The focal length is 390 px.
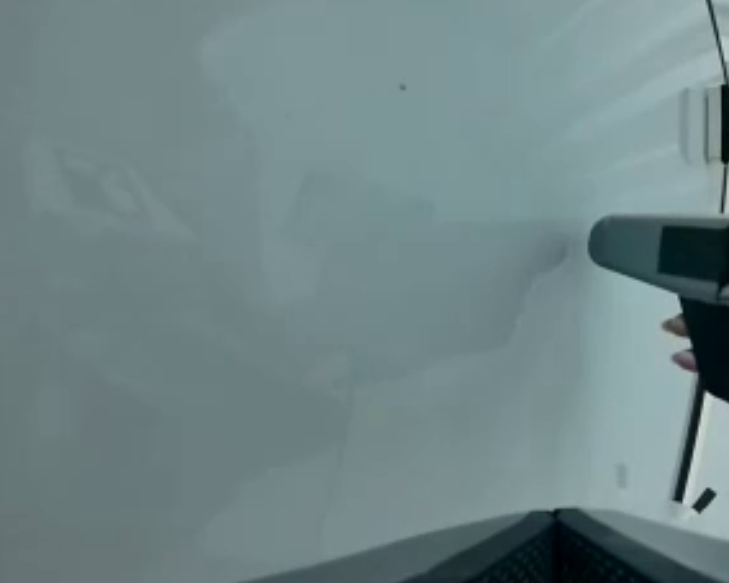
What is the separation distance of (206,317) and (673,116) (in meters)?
0.412

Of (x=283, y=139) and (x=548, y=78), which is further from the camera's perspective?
(x=548, y=78)

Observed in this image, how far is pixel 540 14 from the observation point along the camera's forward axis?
0.147m

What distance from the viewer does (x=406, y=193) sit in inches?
4.71

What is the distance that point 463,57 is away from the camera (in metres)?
0.126

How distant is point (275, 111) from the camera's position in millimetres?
96

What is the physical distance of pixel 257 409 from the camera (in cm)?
10.1

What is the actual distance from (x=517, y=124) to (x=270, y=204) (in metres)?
0.106

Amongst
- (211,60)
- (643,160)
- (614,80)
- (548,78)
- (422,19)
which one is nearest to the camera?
(211,60)

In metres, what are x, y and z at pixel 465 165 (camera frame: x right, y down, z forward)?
(0.033, -0.045, 0.132)

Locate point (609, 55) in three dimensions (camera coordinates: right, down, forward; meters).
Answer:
(0.139, -0.156, 0.189)

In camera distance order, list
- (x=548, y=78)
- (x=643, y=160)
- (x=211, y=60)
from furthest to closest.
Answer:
(x=643, y=160)
(x=548, y=78)
(x=211, y=60)

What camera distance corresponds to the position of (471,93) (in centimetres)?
13.0

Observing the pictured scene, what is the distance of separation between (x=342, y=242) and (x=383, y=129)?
0.035m

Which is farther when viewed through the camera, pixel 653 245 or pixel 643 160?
pixel 643 160

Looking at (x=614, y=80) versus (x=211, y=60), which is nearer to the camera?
(x=211, y=60)

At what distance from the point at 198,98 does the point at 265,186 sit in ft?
0.080

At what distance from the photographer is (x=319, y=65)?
0.100 metres

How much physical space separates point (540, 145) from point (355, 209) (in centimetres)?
9.9

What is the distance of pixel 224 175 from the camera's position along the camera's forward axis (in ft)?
0.301

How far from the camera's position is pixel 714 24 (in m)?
0.388

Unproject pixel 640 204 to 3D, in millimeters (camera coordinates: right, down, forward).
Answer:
(200, -71, 236)

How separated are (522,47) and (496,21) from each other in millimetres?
18
